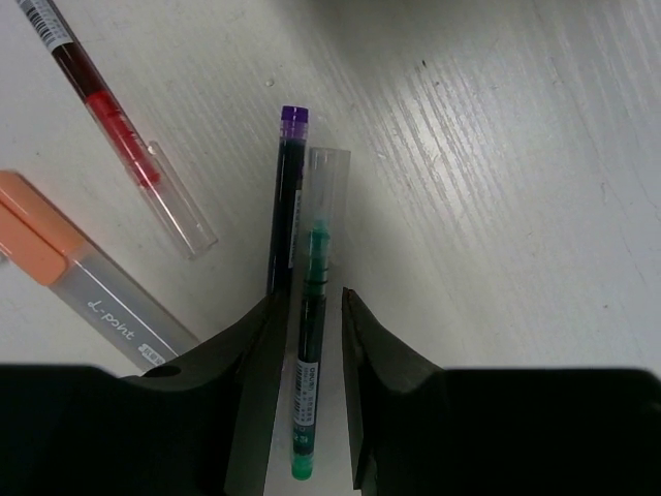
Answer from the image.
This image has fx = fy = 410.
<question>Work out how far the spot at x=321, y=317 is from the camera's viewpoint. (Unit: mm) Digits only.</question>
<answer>160</answer>
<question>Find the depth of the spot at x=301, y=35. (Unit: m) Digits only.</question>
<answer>0.139</answer>
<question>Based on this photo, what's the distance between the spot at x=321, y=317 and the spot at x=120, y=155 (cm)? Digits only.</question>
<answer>9.7</answer>
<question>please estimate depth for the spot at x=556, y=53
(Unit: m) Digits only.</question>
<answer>0.137</answer>
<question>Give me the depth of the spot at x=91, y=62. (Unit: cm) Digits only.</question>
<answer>14.4</answer>
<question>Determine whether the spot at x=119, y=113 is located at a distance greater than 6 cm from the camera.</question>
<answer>Yep.</answer>
